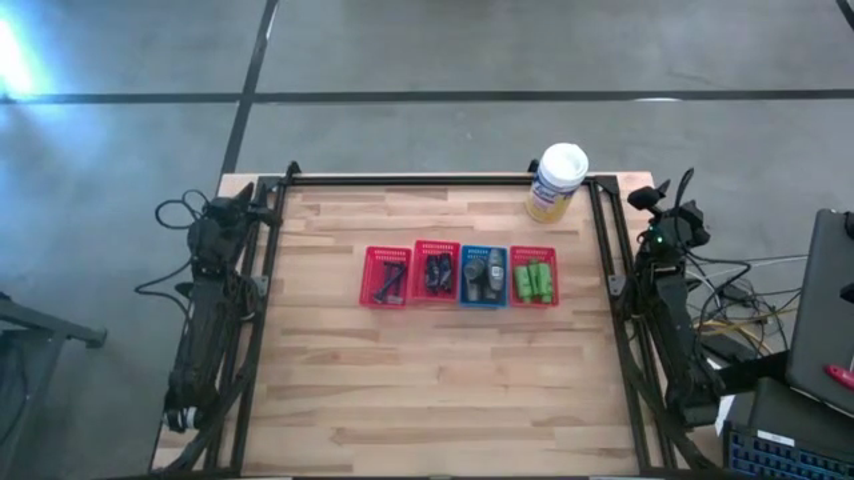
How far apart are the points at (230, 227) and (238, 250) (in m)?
0.051
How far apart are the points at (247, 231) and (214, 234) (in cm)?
11.2
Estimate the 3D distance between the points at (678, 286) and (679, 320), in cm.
7.0
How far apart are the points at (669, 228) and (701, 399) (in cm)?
33.2
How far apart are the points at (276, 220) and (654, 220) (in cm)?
82.3
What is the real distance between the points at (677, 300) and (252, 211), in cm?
89.7
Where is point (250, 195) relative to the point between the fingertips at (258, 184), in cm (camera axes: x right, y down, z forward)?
-1.9, 2.5, 0.1
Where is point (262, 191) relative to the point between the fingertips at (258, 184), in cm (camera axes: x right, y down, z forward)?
1.9, 1.8, -2.4
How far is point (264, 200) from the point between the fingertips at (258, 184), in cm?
4.8
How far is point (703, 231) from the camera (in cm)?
91.5
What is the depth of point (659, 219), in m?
0.916
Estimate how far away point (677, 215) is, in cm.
85.4
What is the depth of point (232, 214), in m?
0.892
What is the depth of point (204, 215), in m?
0.898
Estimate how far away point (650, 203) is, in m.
0.907
